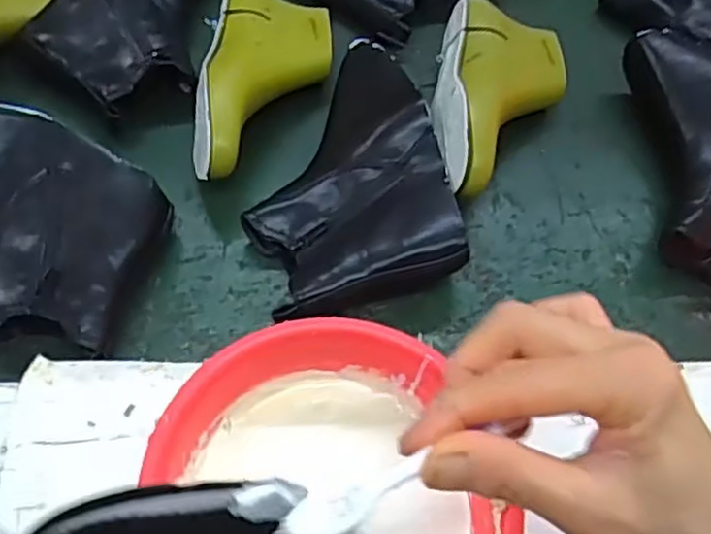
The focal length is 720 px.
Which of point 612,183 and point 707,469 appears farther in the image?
point 612,183

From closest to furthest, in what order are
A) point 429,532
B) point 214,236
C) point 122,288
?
point 429,532 → point 122,288 → point 214,236

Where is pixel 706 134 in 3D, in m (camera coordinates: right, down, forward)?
(0.302, -0.114, 0.630)

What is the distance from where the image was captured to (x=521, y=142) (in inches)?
25.90

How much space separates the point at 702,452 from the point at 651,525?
3.2cm

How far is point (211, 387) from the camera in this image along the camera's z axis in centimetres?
39.6

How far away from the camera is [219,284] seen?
22.00 inches

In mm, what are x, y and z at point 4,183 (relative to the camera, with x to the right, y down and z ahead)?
(-260, -62, 529)

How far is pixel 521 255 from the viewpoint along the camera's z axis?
23.10 inches

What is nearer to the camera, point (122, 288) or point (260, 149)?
point (122, 288)

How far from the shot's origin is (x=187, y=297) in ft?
1.81

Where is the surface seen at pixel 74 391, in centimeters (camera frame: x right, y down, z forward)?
(-18.1, 8.0, 45.9)

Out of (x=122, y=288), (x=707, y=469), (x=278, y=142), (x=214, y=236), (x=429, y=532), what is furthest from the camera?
(x=278, y=142)

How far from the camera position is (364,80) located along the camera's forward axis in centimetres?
61.8

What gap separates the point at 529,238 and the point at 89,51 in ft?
1.37

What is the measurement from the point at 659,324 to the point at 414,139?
236 millimetres

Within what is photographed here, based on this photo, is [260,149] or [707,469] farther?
[260,149]

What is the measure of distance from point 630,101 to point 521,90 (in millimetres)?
145

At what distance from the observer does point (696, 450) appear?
0.25 metres

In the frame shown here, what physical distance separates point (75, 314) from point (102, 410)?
8.1cm

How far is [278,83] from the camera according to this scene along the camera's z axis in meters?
0.62

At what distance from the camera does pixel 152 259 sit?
1.795ft

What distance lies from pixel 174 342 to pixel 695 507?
0.37m
